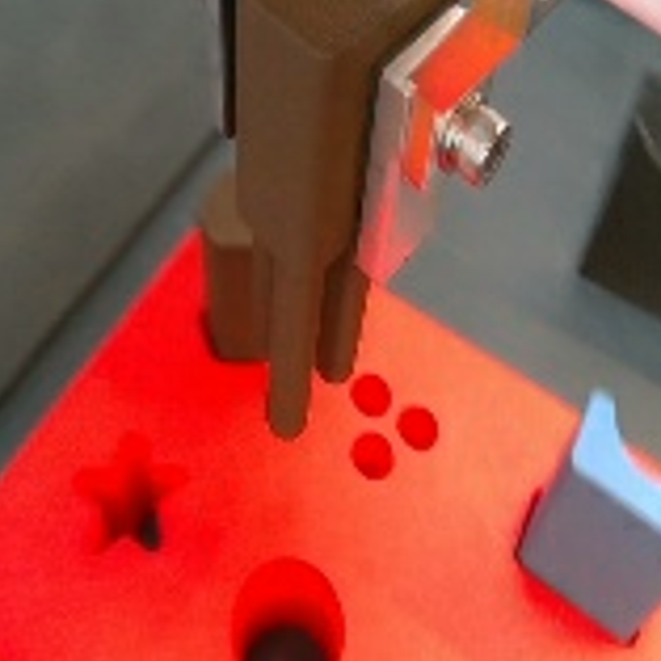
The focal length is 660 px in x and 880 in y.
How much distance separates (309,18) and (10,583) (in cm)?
17.5

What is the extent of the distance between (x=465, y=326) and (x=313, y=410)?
117mm

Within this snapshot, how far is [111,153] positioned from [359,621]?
0.224m

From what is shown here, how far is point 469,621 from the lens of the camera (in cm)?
22.1

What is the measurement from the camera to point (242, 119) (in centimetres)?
14.6

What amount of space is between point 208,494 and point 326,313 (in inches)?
3.34

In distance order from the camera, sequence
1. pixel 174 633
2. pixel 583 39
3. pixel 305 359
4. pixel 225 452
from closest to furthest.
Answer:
pixel 305 359, pixel 174 633, pixel 225 452, pixel 583 39

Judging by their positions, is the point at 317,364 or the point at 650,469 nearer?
the point at 317,364

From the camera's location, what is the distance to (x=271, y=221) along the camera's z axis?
0.499 ft

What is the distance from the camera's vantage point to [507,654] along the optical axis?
21.7 centimetres

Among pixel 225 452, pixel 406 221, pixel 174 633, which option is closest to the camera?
pixel 406 221

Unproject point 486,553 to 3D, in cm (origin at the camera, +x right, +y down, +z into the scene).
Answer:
(5.3, 5.7, 23.3)

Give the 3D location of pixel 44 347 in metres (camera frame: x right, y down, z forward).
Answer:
(-0.141, 0.006, 0.314)

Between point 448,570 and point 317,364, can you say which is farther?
point 448,570

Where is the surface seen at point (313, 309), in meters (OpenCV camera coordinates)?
(-0.004, -0.004, 0.158)

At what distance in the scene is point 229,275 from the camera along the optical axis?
230 millimetres

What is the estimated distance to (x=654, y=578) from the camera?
197 mm

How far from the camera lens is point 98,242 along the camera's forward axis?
331 millimetres

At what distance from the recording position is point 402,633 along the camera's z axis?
217 millimetres

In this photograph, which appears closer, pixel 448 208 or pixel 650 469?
pixel 650 469

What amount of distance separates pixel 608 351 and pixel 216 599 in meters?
0.223

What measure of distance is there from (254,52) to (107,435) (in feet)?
0.488

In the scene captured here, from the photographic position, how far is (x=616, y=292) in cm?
35.7
